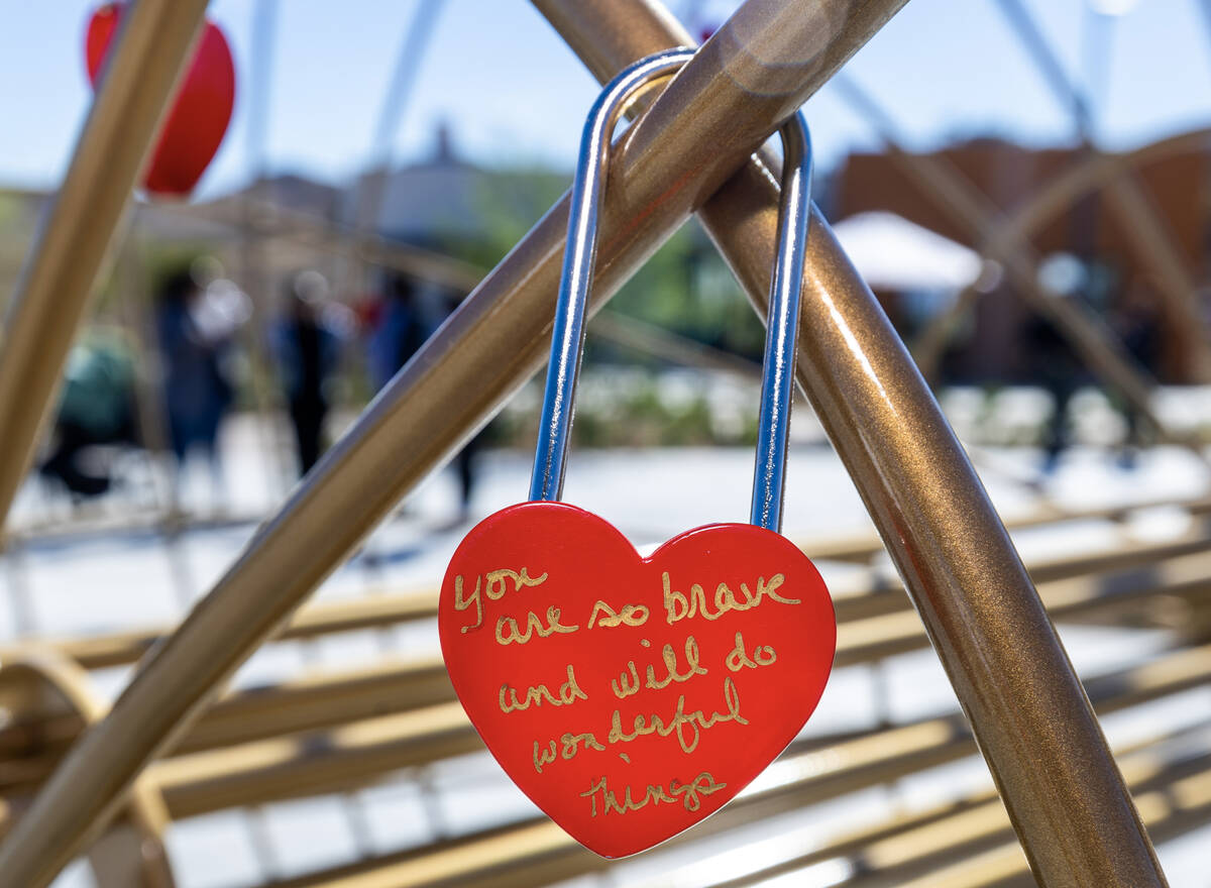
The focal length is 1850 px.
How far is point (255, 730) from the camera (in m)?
0.43
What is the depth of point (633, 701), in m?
0.33
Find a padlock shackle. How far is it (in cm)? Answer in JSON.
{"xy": [583, 282], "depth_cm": 32.7}
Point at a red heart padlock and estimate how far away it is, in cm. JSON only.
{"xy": [632, 626], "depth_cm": 32.5}
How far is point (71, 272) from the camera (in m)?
0.36
